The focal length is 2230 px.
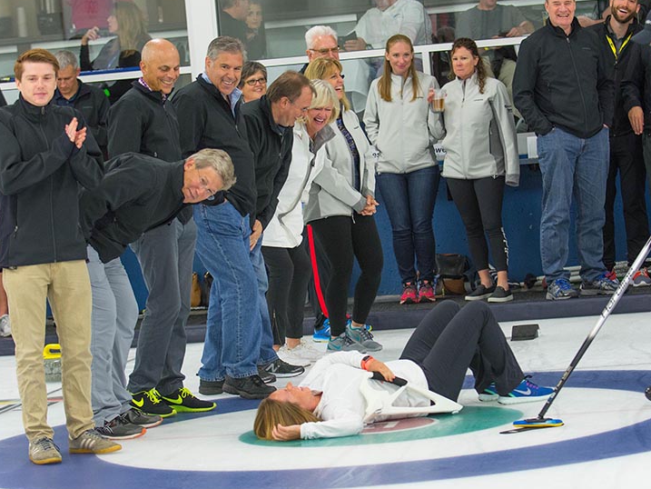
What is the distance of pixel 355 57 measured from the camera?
17.1 meters

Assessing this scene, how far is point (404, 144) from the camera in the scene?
15.7 m

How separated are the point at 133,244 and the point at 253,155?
1.45 metres

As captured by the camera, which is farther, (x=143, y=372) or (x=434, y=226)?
(x=434, y=226)

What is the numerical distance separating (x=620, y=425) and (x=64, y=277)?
2.25 meters

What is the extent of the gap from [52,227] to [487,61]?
28.1ft

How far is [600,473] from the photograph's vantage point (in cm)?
735

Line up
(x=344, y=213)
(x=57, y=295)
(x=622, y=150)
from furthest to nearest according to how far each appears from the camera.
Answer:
1. (x=622, y=150)
2. (x=344, y=213)
3. (x=57, y=295)

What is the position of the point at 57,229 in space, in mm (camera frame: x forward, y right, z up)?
(8717, -1044, 58)

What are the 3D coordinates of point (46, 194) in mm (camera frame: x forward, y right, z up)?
(8685, -1083, 196)

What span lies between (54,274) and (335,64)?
4.75 meters

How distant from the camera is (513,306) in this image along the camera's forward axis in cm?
1505

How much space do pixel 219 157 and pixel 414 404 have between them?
1310 mm

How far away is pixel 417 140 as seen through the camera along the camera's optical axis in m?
15.7

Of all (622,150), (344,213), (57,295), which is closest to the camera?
(57,295)

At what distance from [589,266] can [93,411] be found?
20.6ft

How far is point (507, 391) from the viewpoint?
383 inches

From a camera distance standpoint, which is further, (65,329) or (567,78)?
(567,78)

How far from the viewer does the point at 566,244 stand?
15109 mm

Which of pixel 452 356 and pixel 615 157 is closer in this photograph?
pixel 452 356

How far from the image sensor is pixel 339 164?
13.5 metres

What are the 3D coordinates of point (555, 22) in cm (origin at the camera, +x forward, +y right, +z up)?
(1486, 153, 148)

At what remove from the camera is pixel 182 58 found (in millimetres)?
17394
